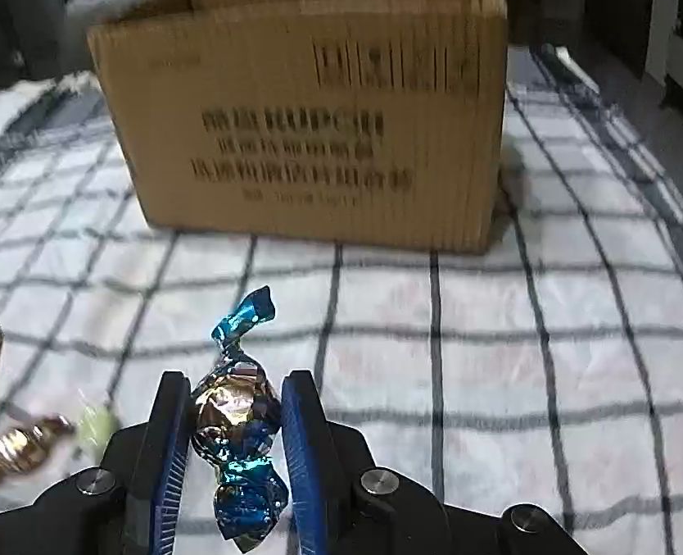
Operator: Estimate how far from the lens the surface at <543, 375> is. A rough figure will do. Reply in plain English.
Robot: Approximately 25 centimetres.
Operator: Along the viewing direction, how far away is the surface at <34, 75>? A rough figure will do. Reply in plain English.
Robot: It's roughly 151 centimetres from the lens.
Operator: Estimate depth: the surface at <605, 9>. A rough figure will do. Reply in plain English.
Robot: Looks like 251 centimetres.
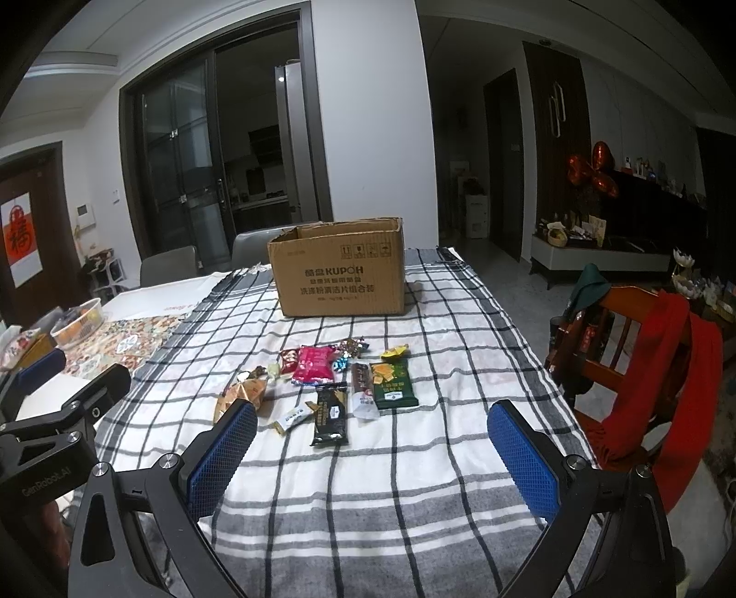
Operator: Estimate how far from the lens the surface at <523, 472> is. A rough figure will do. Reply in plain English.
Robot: Approximately 7 centimetres.
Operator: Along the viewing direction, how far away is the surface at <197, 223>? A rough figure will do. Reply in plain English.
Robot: It's roughly 163 centimetres from the lens.
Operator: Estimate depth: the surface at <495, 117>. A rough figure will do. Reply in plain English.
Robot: Looks like 249 centimetres.
